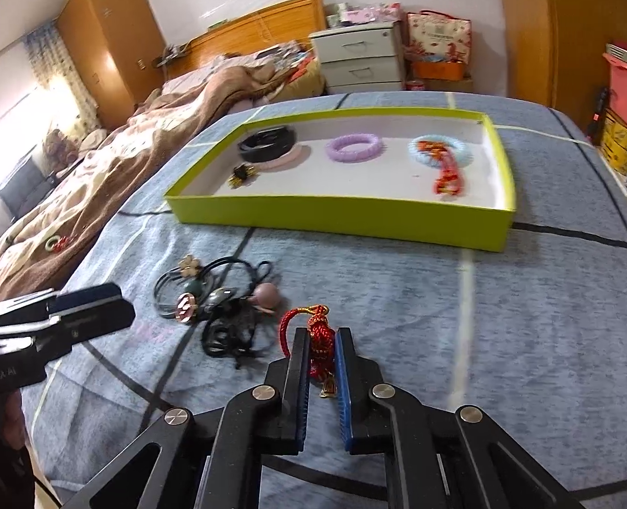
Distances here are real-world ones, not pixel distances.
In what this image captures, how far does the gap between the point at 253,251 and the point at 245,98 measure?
0.837 m

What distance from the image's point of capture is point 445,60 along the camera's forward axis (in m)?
1.126

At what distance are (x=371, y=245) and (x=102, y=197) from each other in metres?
0.711

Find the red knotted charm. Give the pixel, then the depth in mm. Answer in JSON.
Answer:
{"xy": [319, 345], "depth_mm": 119}

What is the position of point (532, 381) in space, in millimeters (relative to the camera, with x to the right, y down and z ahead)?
(102, 58, 92)

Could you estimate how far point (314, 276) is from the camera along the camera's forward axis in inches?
6.66

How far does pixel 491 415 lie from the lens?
9.1 centimetres

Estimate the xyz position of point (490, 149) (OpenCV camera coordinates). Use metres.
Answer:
(0.145, -0.089, 0.190)

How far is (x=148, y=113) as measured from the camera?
130.5cm

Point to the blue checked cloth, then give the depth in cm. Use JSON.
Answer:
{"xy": [528, 325], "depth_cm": 11.1}

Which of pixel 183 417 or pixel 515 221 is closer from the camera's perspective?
pixel 183 417

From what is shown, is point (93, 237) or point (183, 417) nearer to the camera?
point (183, 417)

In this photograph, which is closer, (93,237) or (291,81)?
(93,237)

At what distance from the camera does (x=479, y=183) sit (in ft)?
0.612

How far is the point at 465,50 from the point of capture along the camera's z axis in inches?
41.08

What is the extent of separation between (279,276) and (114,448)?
0.531 ft

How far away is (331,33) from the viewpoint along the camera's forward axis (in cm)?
100.4

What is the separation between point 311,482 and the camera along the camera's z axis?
92mm

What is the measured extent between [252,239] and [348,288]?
8.9 cm
